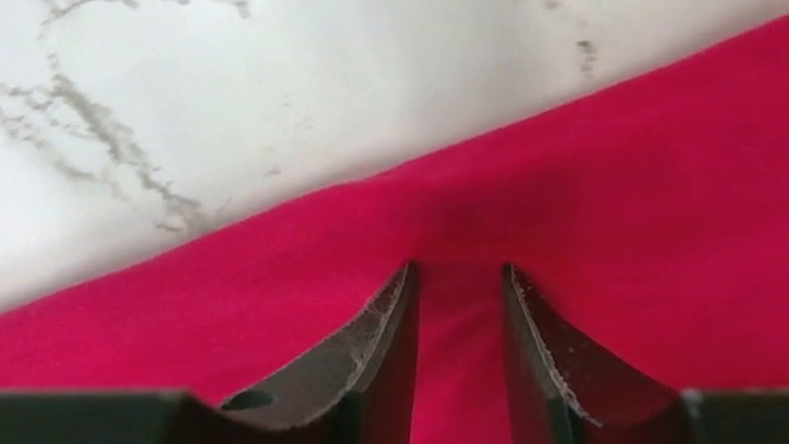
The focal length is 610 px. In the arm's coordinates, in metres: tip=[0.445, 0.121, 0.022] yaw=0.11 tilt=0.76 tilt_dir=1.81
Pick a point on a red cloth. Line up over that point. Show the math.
Red cloth: at (718, 182)
Going straight down, the gripper lands at: (459, 281)
Offset right in the image ≈ 0.060 m
Offset up in the image ≈ 0.025 m
Image right, in the arm's axes = (cos(yaw), sin(yaw)) = (cos(0.11), sin(0.11)) = (0.994, 0.110)
Image up, in the arm's axes = (-sin(yaw), cos(yaw)) = (-0.110, 0.994)
Move = offset right * image right + offset up * image up = 0.060 * (0.994, 0.110) + 0.025 * (-0.110, 0.994) = (0.057, 0.031) m
Target = tip + move = (0.445, 0.121) + (0.057, 0.031) = (0.502, 0.152) m
Length of the move = sqrt(0.057^2 + 0.031^2) = 0.065 m
Lined up to begin with (within 0.02 m)? 0.065 >= 0.02, so no
